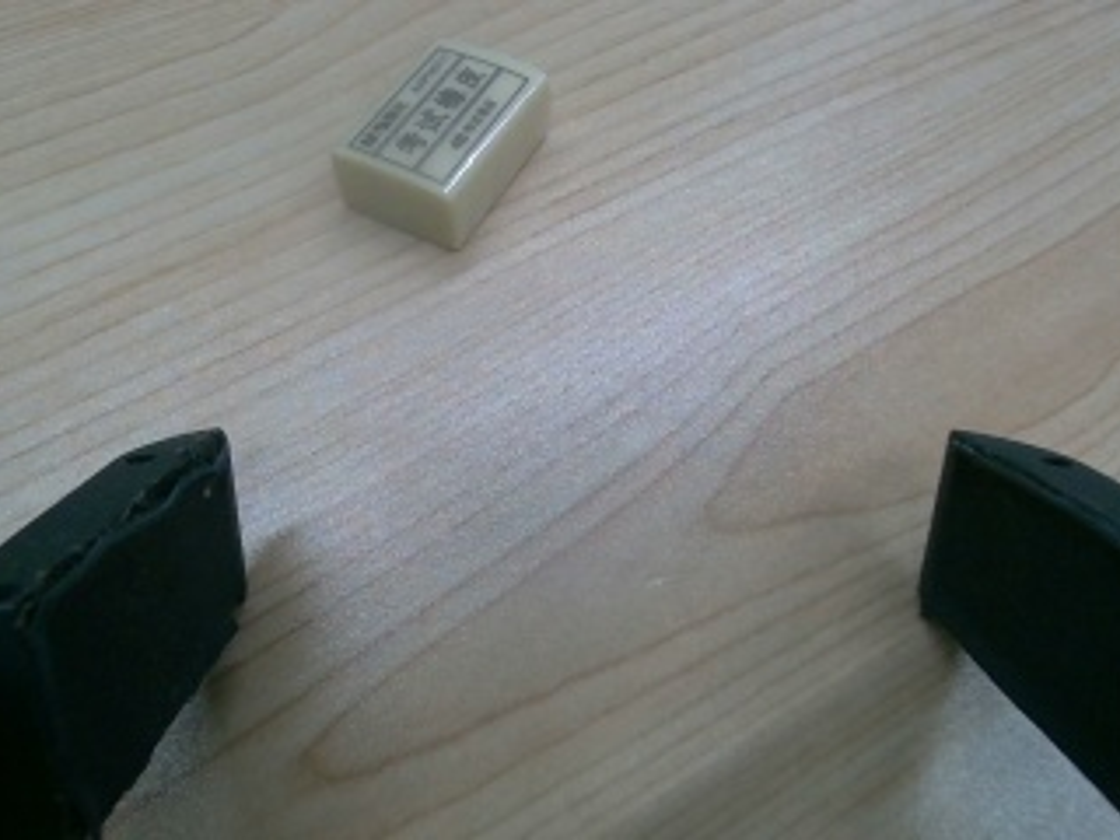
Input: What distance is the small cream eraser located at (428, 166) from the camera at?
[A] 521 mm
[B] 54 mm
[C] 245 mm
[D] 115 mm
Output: [D] 115 mm
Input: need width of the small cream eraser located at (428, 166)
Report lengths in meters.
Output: 0.023 m
